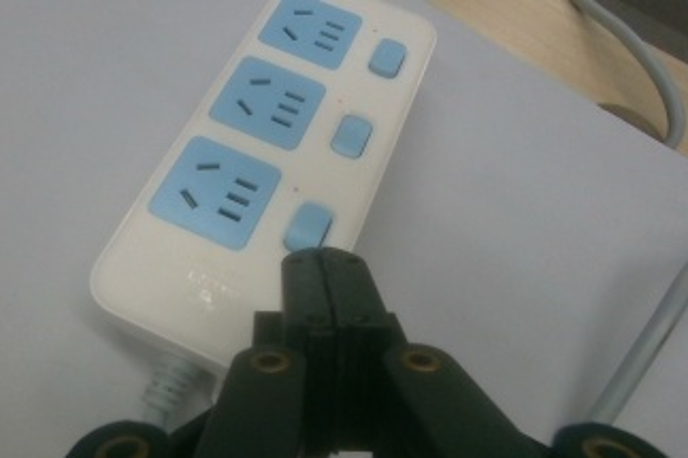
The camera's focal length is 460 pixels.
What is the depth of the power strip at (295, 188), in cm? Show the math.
True size: about 7.1 cm
Edges: (191, 119), (359, 231)
Size in pixels = sqrt((359 - 191)^2 + (231 - 119)^2) = 202 px
Distance = focal length * true size / size in pixels = 460 * 7.1 / 202 = 16.2 cm
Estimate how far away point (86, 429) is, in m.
0.148
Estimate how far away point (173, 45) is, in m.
0.214
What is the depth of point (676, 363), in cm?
17.7
